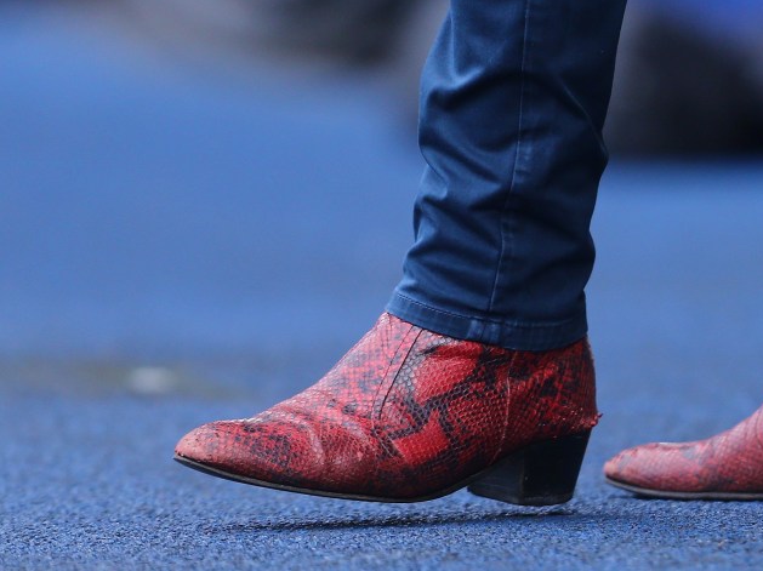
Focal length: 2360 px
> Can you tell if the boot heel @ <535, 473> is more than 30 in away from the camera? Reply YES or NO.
YES
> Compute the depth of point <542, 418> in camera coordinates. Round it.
Around 149 cm.
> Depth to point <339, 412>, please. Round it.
145 cm, roughly.
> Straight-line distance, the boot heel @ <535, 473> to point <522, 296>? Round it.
Somewhere around 12 cm.
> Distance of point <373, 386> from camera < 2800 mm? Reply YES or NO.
YES
